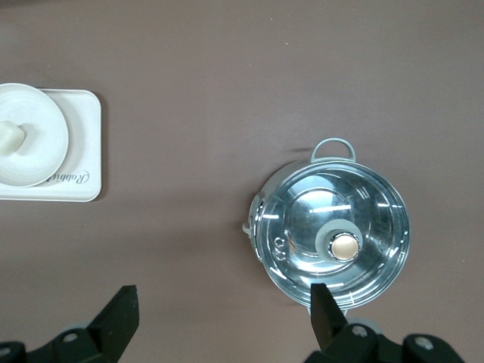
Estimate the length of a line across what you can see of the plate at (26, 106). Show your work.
True size ≈ 19.0 cm
Edges: (34, 88), (34, 184)
Size in the image = 184 − 88 = 96 px
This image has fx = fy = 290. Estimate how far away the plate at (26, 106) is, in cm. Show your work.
Depth = focal length × true size / size in the image = 290 × 19.0 / 96 = 57.4 cm
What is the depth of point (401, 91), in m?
0.571
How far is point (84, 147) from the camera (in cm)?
57.6
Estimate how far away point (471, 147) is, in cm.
57.9
